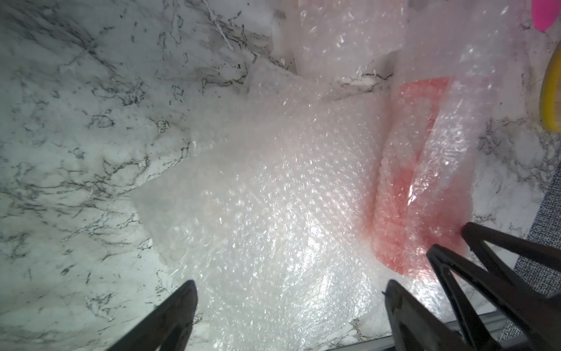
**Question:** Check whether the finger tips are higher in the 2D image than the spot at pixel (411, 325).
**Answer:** yes

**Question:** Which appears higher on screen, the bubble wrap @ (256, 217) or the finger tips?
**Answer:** the bubble wrap @ (256, 217)

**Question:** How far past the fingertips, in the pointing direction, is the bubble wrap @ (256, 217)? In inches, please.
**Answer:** 4 in

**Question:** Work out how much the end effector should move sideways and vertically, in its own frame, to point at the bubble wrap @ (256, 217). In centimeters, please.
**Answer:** 3 cm left / 3 cm down

